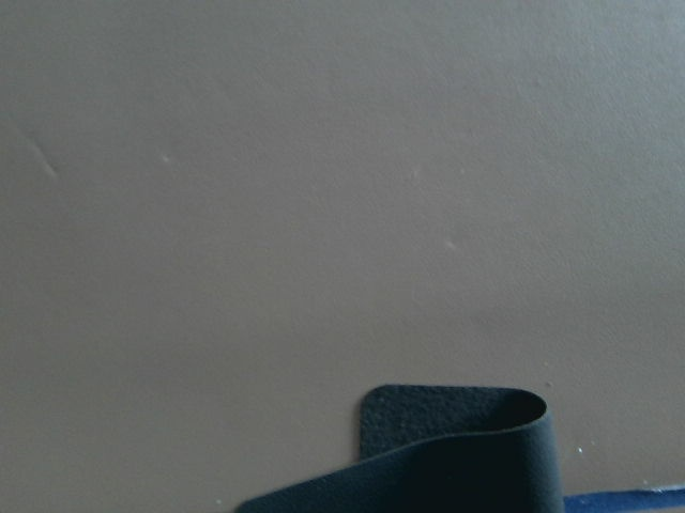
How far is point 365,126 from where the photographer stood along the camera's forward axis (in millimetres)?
180

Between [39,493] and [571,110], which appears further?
[39,493]

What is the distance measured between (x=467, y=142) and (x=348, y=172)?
0.146 feet

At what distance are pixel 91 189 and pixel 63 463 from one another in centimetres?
11.1

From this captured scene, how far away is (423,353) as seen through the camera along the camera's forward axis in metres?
0.189

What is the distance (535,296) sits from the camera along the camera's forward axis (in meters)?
0.185

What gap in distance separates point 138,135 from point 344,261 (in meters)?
0.090

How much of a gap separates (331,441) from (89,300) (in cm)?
10.9

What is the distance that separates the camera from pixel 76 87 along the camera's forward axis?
183 mm

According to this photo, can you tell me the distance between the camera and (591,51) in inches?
6.87

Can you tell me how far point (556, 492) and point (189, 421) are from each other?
0.141m

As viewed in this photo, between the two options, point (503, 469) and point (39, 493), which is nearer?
point (503, 469)

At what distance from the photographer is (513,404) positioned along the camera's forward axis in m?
0.188

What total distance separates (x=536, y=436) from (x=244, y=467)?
11.3cm

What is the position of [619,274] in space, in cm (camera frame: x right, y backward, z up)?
(10.2, -18.3, -0.7)

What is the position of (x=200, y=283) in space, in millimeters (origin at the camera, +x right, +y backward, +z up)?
(-55, -189, -11)

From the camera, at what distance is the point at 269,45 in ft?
0.586

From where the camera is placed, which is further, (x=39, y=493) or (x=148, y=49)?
(x=39, y=493)

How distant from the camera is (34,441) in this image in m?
0.199

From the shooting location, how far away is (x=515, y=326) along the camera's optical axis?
18.6 centimetres

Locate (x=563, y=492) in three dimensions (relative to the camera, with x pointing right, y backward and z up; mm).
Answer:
(85, -191, -92)
